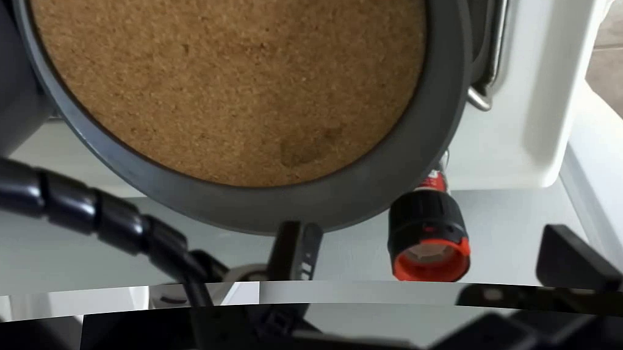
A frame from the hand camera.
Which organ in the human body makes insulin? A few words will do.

The pancreas

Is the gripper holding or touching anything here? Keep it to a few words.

Nothing that I can see

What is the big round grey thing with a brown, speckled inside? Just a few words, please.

A grey pan or similar round vessel

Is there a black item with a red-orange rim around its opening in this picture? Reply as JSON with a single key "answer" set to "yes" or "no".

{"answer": "yes"}

Which is nearer to the camera, would you say: the spot at (550,239) or the spot at (165,32)?

The closer one is the spot at (550,239).

How far is the spot at (394,199) from where the picture was taken?

Approximately 10.1 inches.

Which is farther out, the spot at (346,210) or the spot located at (450,63)?

I think the spot at (346,210).

